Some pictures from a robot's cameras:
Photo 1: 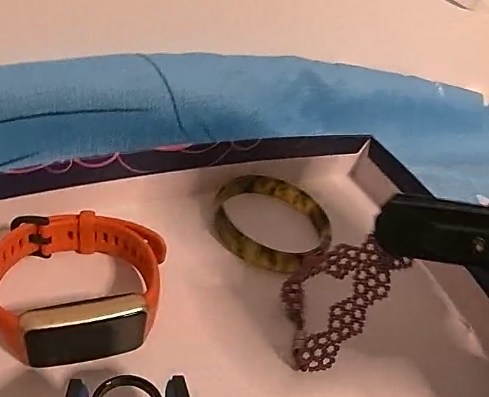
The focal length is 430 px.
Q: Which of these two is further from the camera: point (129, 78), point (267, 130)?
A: The more distant is point (267, 130).
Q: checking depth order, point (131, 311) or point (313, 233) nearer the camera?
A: Point (131, 311) sits closer.
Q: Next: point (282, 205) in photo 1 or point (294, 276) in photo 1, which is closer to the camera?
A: Point (294, 276) in photo 1 is nearer.
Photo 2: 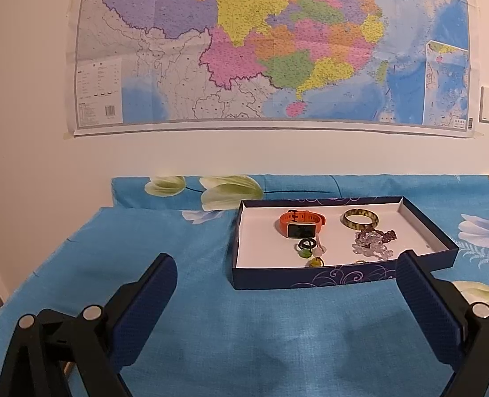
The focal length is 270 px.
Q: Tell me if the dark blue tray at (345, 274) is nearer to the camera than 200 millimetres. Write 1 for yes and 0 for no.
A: 0
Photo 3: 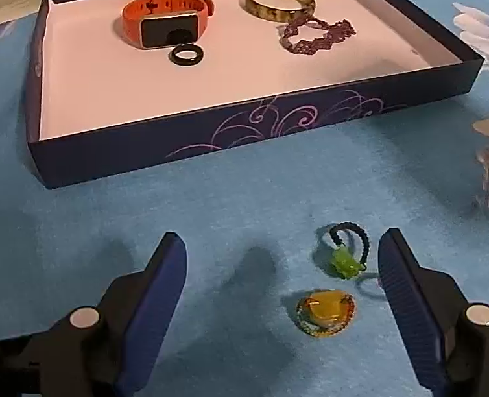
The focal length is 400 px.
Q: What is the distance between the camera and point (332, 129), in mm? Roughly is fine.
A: I'd say 224 millimetres.
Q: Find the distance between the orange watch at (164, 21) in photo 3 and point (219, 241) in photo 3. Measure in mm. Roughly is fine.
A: I'd say 161 millimetres.
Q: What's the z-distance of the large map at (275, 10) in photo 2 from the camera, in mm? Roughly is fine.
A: 412 millimetres, roughly.
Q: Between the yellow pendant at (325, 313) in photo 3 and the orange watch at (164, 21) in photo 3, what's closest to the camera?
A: The yellow pendant is in front.
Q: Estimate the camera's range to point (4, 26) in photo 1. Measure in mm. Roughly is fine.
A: It's about 199 millimetres away.
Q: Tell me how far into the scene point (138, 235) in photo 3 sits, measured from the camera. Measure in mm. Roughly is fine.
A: Depth: 173 millimetres.
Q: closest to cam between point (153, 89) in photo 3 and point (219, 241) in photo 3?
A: It's point (219, 241) in photo 3.
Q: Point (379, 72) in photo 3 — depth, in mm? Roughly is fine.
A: 266 millimetres from the camera.
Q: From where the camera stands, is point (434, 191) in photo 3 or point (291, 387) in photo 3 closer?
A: point (291, 387) in photo 3
